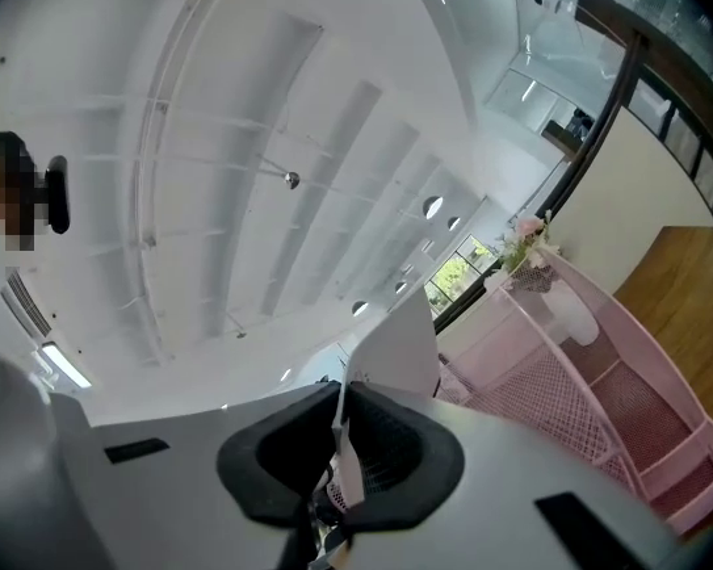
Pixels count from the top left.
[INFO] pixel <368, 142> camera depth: 311 cm
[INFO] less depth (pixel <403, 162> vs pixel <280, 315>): Pixel <403, 162>
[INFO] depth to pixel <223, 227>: 248 cm
